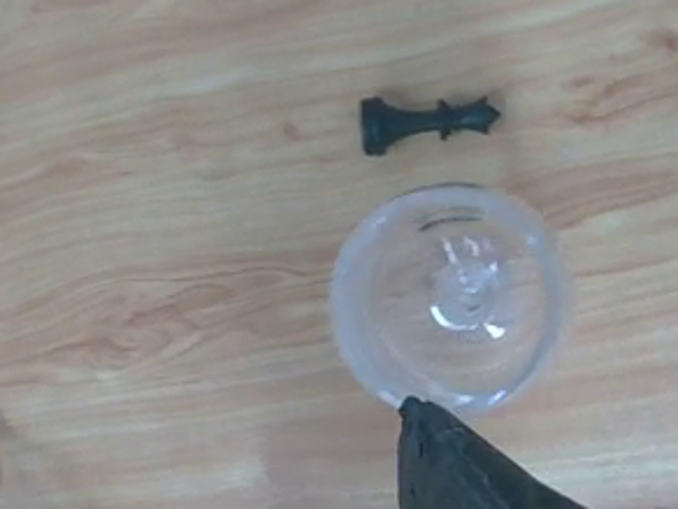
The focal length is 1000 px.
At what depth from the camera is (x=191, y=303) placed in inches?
18.17

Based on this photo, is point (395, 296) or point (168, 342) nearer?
point (395, 296)

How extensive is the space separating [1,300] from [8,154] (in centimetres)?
7.3

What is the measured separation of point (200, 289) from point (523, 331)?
225 millimetres

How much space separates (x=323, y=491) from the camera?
44.7 centimetres

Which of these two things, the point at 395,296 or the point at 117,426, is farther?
the point at 117,426

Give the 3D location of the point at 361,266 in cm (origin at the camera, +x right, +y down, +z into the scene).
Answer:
(0.5, 0.3, 26.6)

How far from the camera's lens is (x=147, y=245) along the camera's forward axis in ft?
1.530

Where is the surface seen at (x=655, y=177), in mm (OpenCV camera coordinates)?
(126, -30, 424)

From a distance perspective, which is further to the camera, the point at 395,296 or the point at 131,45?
the point at 131,45

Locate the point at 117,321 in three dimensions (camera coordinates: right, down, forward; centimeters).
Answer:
(-10.7, 3.2, 46.8)

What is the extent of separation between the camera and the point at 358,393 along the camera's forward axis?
44.5cm

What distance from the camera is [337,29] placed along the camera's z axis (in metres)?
0.451

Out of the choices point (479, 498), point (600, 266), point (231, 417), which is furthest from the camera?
point (231, 417)

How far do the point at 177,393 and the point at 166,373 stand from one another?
11 millimetres

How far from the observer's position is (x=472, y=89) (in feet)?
1.439

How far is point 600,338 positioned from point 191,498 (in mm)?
196

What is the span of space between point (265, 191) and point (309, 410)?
0.101 metres

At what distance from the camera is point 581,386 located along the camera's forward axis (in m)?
0.428

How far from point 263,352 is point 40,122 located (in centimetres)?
15.8

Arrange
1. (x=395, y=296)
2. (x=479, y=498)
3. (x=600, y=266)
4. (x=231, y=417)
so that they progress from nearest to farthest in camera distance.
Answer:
1. (x=479, y=498)
2. (x=395, y=296)
3. (x=600, y=266)
4. (x=231, y=417)

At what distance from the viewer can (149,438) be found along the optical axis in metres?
0.464

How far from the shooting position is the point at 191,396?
0.461 meters
